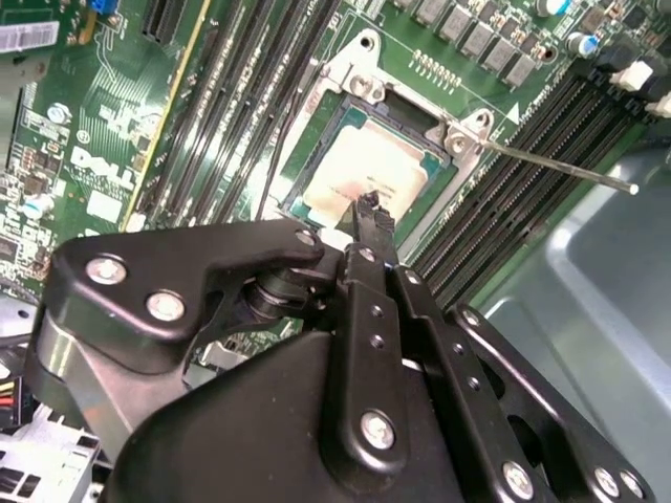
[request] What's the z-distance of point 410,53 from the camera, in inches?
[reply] Around 6.1 in
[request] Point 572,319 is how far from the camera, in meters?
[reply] Around 0.167 m
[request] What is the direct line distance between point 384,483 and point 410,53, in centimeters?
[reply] Around 14.5 cm
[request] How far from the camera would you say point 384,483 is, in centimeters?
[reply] Around 6.0 cm
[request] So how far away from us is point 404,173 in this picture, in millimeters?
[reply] Around 172 mm
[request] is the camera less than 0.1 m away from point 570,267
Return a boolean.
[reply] False
